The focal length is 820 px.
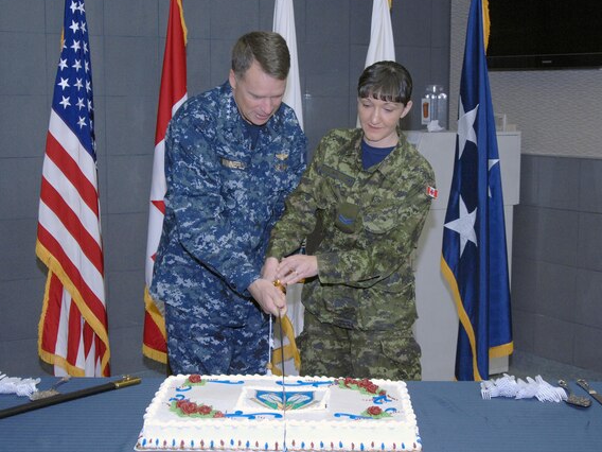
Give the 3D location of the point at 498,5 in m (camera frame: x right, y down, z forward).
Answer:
(1.10, -1.22, 4.59)

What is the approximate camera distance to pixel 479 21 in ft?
11.2

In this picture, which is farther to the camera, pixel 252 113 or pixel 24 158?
pixel 24 158

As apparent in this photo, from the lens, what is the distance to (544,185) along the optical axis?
4566mm

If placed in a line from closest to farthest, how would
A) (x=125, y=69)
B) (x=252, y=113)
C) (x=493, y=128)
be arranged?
(x=252, y=113)
(x=493, y=128)
(x=125, y=69)

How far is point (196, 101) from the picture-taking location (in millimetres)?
2470

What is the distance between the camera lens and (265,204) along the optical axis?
8.39 feet

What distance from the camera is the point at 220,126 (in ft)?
8.07

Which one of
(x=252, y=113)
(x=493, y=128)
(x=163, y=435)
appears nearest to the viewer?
(x=163, y=435)

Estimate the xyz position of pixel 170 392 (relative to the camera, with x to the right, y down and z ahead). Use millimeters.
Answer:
(-309, 391, 1938)

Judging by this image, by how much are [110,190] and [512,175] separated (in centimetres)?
210

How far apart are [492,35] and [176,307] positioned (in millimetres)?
2859

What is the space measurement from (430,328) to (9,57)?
2442mm

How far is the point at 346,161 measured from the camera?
2.57 metres

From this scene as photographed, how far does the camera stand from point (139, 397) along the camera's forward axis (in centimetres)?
195

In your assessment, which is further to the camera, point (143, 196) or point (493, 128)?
point (143, 196)

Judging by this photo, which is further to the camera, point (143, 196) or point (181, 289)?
point (143, 196)

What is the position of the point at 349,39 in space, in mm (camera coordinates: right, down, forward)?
(273, -1053, 4677)

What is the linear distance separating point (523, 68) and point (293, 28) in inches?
56.9

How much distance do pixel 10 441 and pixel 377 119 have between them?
1.38m

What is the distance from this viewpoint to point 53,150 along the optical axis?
351cm

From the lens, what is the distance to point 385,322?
8.28ft

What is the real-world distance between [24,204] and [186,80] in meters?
1.00
